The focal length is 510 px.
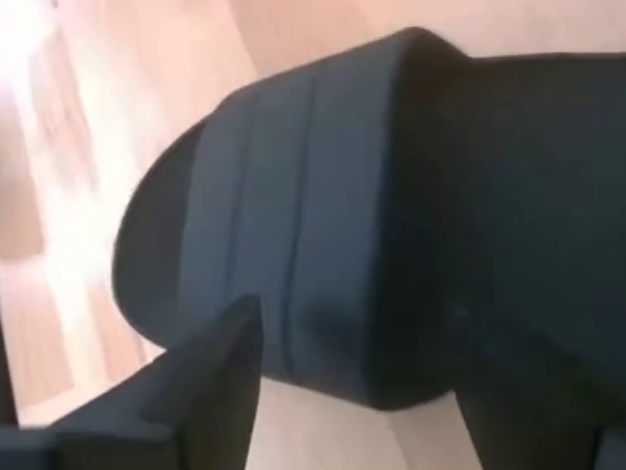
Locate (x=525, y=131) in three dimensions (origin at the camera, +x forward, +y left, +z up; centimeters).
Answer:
(12.5, -5.2, 2.5)

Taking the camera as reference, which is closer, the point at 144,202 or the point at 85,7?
the point at 144,202

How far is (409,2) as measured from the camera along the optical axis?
7.02 inches

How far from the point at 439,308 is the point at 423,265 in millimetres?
11

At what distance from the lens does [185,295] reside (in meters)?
0.144

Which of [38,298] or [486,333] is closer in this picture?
[486,333]

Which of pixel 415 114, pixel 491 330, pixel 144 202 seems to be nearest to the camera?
pixel 491 330

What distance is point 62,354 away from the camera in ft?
0.808

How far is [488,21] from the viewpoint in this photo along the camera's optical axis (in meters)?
0.165

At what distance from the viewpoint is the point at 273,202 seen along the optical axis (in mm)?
123

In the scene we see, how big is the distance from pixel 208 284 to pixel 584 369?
0.303 ft

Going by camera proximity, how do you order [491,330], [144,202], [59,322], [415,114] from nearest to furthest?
[491,330] < [415,114] < [144,202] < [59,322]

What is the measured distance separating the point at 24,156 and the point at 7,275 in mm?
65

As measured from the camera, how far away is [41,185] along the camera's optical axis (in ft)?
0.878

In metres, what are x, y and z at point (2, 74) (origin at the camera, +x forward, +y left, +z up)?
(0.298, 0.182, 0.094)

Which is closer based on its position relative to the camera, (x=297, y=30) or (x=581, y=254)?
(x=581, y=254)

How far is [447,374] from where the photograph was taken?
0.392ft

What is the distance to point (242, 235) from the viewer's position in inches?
5.06

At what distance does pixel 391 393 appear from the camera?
0.111 meters

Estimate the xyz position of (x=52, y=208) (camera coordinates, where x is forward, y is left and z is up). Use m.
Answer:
(0.261, 0.133, 0.013)

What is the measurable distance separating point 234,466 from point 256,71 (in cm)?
16.3

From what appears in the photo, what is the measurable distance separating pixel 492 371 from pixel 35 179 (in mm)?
262
